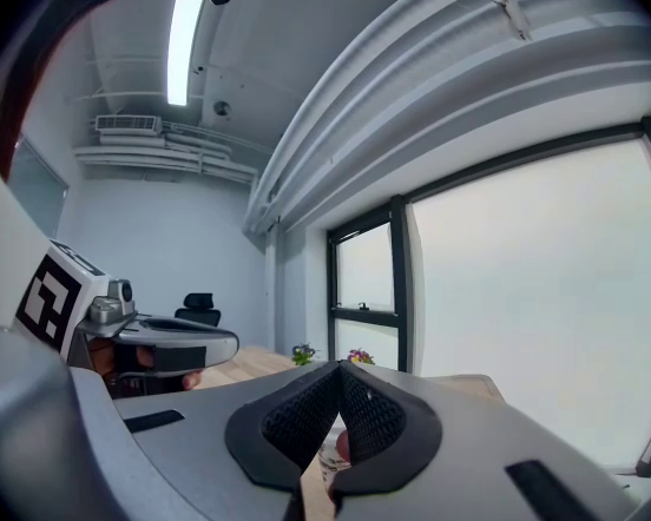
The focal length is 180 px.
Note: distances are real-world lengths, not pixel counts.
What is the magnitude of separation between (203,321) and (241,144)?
241.8 centimetres

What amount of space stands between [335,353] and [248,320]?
1378 mm

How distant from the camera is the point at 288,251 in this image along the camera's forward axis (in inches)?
91.06

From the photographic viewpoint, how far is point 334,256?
1911mm

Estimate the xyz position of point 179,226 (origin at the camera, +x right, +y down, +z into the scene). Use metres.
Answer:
(-2.001, -0.491, 2.092)

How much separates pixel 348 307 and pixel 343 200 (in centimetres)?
100.1

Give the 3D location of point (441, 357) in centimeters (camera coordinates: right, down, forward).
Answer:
(72.5, 60.3, 88.4)

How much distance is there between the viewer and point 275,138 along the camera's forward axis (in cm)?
236.2

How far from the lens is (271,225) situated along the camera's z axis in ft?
7.552

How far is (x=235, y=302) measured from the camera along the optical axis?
2.336m

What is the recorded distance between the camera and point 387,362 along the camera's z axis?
1208mm

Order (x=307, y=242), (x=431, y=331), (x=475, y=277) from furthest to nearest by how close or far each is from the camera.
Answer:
(x=307, y=242) → (x=431, y=331) → (x=475, y=277)

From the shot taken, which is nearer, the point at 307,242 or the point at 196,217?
the point at 307,242

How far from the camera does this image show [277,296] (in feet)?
7.594

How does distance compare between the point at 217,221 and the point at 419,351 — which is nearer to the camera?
the point at 419,351

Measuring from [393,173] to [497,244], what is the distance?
0.705 meters

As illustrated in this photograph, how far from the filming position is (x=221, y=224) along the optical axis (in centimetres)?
241.0
